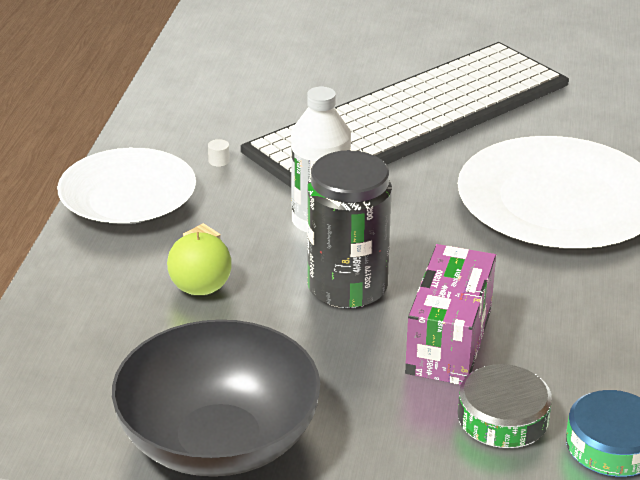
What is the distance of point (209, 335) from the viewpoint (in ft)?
4.401

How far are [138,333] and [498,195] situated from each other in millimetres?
460

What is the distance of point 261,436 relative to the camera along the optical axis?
1290 millimetres

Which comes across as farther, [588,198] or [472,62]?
[472,62]

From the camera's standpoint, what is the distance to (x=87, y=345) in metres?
1.402

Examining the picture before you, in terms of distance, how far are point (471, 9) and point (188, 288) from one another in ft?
2.547

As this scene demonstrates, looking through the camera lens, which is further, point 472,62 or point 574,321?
point 472,62

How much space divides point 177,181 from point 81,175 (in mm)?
112

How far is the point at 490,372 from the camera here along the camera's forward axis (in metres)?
1.318

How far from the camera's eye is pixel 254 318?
56.63 inches

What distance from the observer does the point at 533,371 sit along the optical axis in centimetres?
137.3

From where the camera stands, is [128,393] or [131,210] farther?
[131,210]

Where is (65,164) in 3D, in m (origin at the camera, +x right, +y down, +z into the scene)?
(-0.591, -0.175, 3.265)

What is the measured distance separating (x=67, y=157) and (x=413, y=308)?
2.085 m

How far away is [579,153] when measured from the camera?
5.518 ft

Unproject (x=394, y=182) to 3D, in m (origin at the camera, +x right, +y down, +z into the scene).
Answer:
(0.087, -0.067, 1.648)

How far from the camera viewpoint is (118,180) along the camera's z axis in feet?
5.384
